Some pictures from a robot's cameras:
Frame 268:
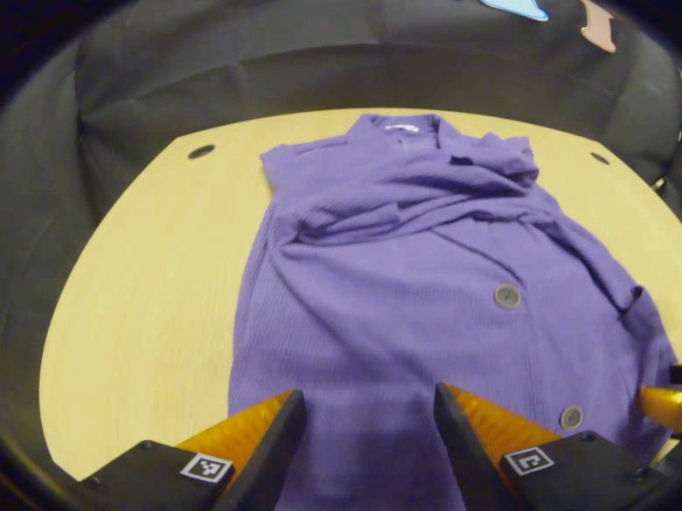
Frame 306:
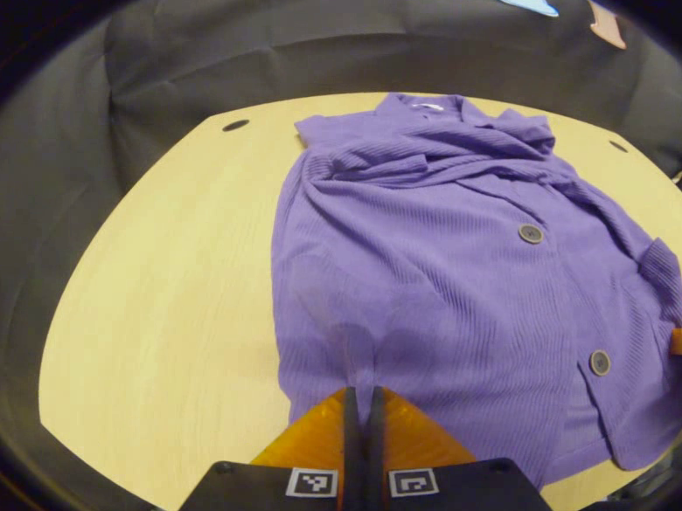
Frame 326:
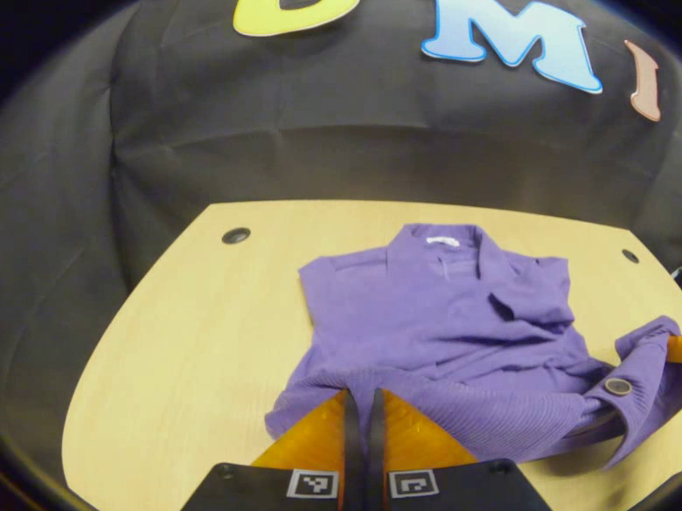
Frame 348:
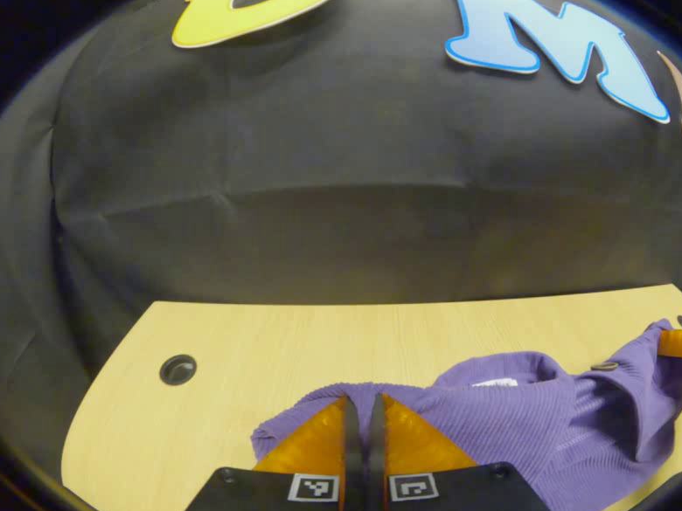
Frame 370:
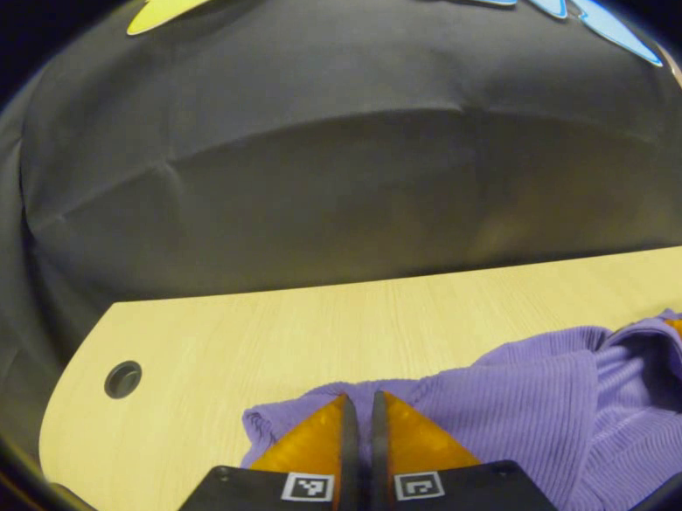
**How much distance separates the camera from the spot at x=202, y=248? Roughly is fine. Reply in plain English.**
It's 31 cm away.

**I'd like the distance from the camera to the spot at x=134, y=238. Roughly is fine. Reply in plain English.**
It's roughly 31 cm from the lens.

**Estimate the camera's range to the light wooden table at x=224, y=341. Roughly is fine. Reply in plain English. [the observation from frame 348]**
It's roughly 33 cm from the lens.

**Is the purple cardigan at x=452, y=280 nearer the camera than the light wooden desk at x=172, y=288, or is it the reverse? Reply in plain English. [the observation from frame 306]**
Going with the purple cardigan.

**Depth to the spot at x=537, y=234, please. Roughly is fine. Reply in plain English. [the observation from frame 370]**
I'd say 26 cm.

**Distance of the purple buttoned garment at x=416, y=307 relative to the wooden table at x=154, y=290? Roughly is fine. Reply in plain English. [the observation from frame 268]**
That's roughly 25 cm.

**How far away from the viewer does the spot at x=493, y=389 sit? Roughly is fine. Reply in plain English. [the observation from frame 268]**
Depth: 15 cm.

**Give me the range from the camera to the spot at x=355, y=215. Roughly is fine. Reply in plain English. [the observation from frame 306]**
23 cm from the camera.

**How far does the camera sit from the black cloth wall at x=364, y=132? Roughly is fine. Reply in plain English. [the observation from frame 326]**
52 cm or so.

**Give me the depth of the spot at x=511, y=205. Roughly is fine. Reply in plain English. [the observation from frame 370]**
Approximately 25 cm.

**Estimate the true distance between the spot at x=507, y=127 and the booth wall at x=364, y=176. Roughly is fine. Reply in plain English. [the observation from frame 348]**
I'd say 19 cm.

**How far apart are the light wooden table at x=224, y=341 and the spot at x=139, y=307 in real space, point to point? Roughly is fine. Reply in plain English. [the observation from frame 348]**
~35 cm

